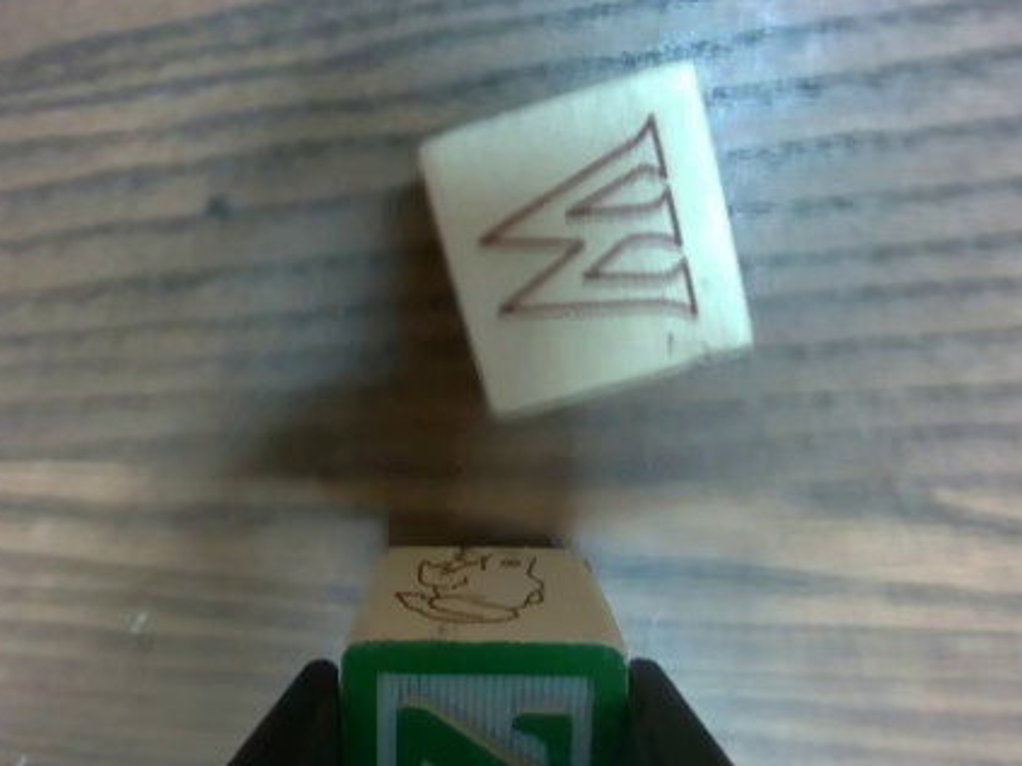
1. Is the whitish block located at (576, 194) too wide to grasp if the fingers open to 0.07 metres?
no
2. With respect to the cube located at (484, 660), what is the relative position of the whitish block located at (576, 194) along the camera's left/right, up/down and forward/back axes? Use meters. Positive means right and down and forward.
+0.009, -0.049, -0.002
